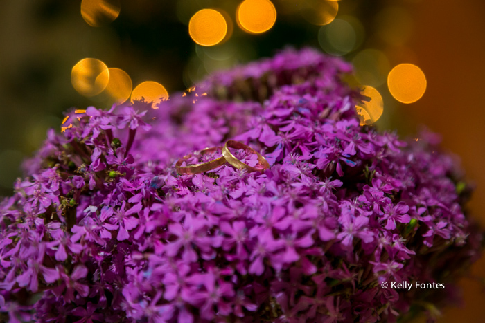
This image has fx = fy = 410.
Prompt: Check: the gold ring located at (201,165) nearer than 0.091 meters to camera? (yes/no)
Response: No.

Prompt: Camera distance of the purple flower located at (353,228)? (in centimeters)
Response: 14.7 centimeters.

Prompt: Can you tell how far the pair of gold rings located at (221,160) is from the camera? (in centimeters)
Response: 17.4 centimeters.

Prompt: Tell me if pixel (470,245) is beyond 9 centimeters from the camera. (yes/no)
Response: Yes.

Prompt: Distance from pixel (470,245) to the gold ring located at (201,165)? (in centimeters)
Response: 15.1 centimeters.

